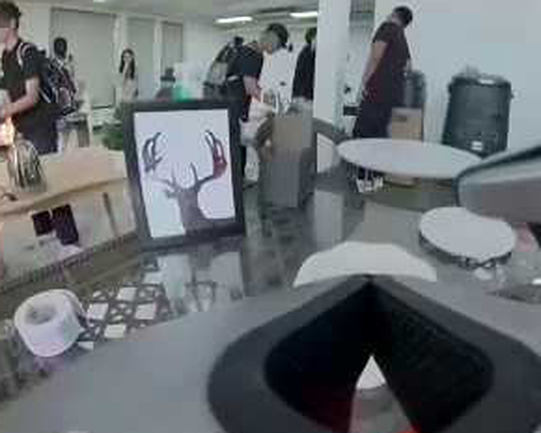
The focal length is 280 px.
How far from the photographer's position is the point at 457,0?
1890 millimetres

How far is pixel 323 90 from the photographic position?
2.437 meters

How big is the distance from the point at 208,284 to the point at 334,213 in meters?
0.251

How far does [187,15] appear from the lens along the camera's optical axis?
490.4 centimetres

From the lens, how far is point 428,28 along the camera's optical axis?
7.306ft

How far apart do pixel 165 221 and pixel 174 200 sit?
0.033 m

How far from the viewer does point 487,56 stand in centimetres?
196.4

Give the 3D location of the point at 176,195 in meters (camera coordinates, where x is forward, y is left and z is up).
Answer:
(0.403, 0.129, 0.026)

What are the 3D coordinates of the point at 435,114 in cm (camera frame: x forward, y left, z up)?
(257.1, -178.6, 107.1)

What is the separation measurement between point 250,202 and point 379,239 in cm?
25.1

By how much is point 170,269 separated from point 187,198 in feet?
0.314

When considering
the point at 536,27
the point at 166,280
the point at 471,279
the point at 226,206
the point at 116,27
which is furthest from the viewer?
the point at 116,27

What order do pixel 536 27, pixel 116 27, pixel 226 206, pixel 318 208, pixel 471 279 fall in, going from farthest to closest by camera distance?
pixel 116 27 → pixel 536 27 → pixel 318 208 → pixel 226 206 → pixel 471 279

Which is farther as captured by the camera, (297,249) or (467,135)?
(467,135)

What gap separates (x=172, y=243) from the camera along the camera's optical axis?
1.413 ft

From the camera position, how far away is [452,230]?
1.244ft

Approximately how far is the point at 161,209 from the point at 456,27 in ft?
10.620

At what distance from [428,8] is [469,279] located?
10.637ft

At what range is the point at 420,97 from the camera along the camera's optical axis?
2190 millimetres

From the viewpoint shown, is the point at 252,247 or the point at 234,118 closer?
the point at 234,118

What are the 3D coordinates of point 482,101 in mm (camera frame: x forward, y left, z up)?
(1691, -1681, 867)

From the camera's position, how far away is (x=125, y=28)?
190.45 inches

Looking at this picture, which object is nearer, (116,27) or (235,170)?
(235,170)
